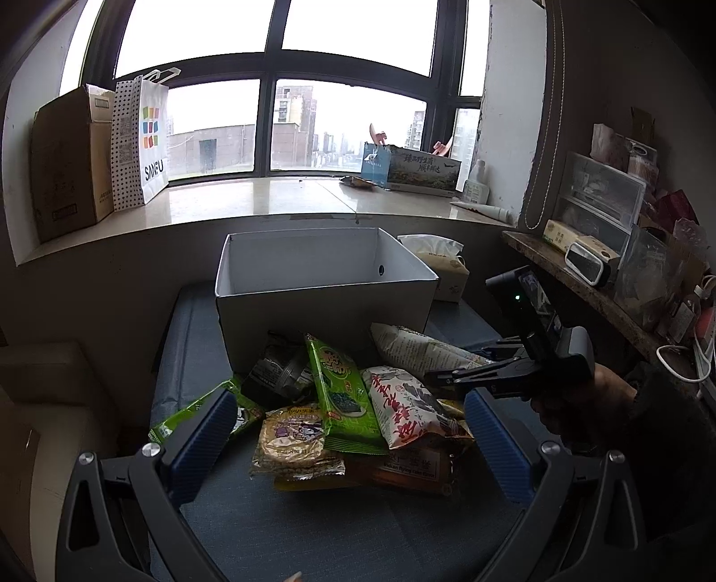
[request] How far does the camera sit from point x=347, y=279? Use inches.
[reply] 21.9 inches
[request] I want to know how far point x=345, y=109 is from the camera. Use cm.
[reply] 88.9 centimeters
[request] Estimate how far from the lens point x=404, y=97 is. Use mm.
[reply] 913 millimeters
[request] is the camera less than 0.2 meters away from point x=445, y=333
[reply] No
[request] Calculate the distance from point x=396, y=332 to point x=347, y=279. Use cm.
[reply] 24.6 centimeters
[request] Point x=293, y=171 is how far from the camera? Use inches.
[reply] 38.4 inches
